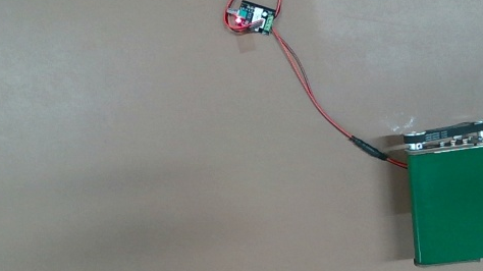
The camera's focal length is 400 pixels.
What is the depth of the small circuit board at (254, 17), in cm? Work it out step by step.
Real size ≈ 5.0 cm
Endpoints: (237, 11), (272, 23)
Apparent size = √((272 − 237)² + (23 − 11)²) = 37 px
Distance = focal length × real size / apparent size = 400 × 5.0 / 37 = 54.1 cm
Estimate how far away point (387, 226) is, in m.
0.583
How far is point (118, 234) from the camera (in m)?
0.605
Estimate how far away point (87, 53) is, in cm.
56.5
